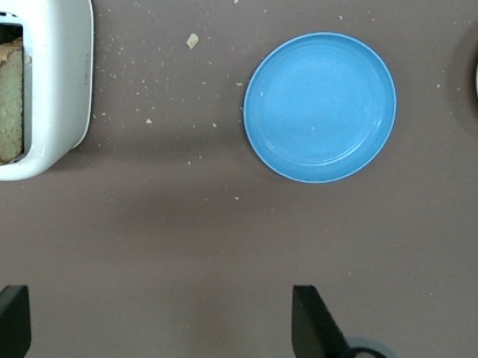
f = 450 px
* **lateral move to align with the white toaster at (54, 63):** 12.1 cm left
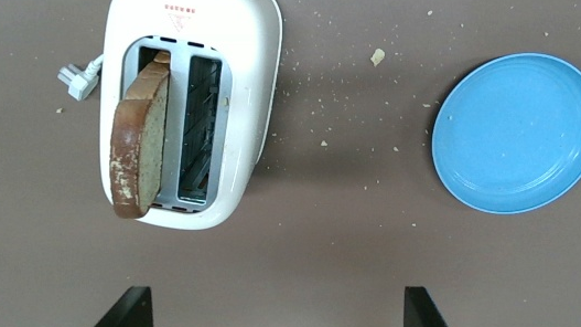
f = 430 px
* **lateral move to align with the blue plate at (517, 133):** 26.6 cm right
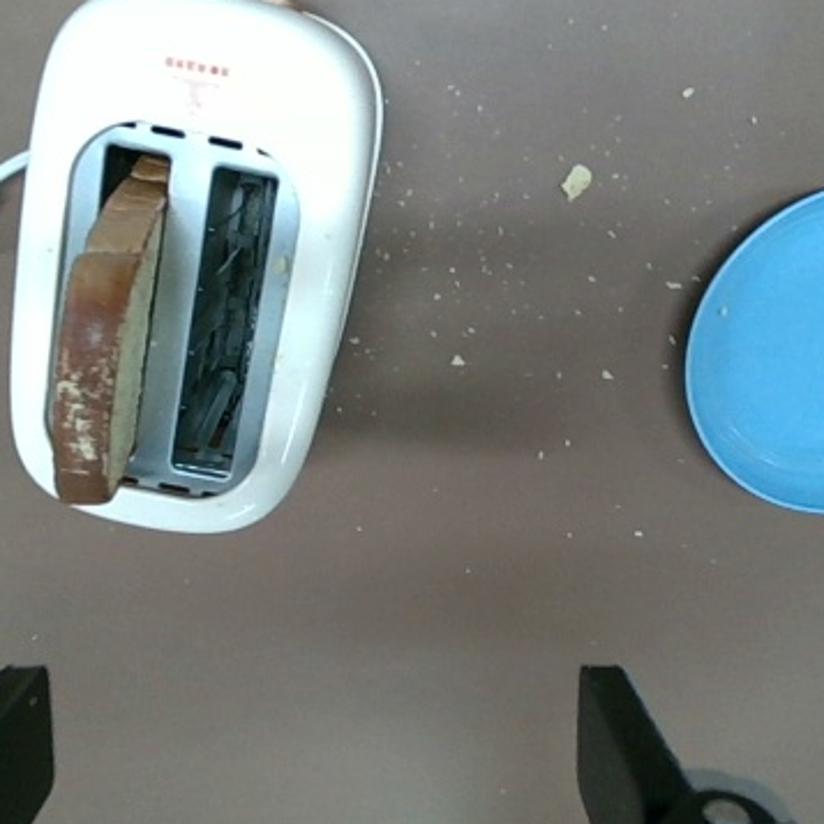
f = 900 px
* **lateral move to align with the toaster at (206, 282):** 5.9 cm left
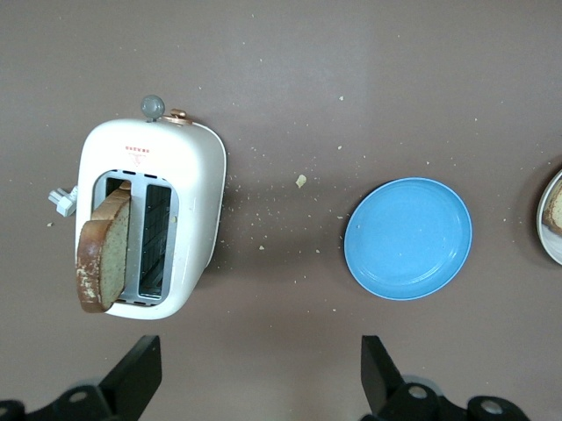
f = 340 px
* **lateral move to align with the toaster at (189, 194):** 8.8 cm left
